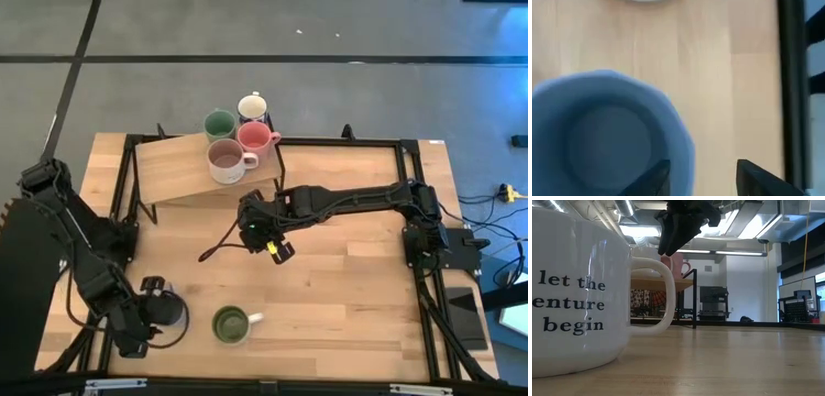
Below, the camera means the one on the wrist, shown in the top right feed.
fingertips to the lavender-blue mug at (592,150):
12.4 centimetres
